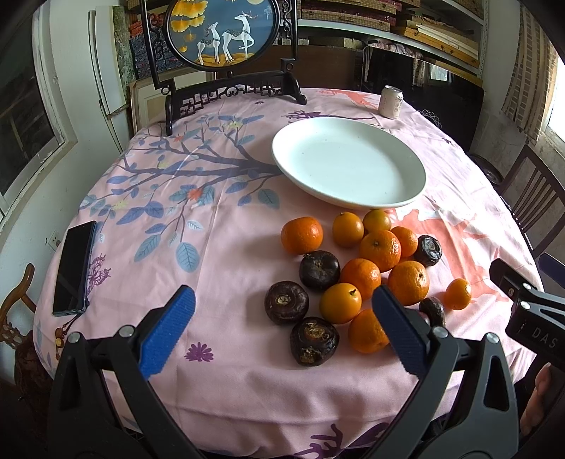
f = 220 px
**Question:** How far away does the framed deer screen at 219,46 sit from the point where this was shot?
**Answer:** 39.7 centimetres.

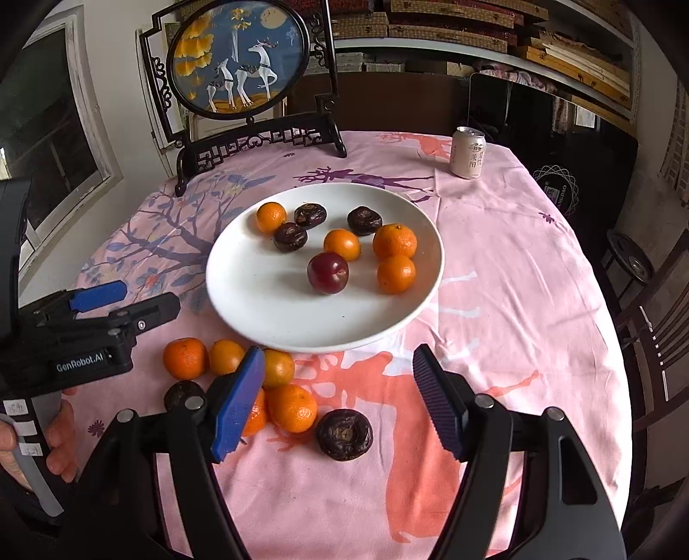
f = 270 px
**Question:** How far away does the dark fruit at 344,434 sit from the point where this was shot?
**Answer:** 16.2 centimetres.

